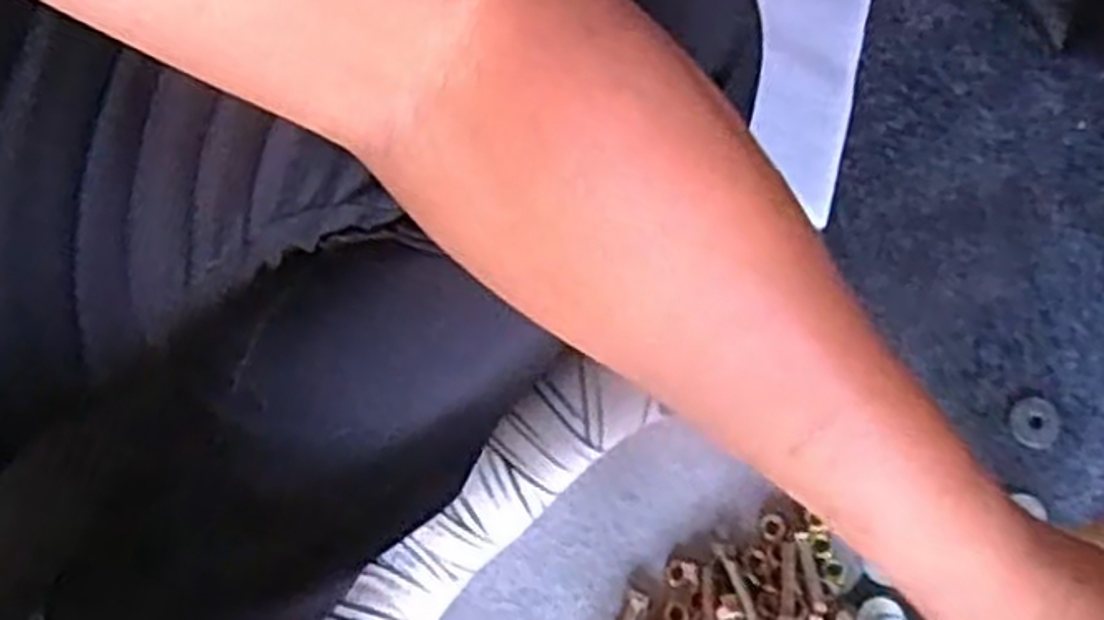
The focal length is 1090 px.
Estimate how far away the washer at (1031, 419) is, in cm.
55.5
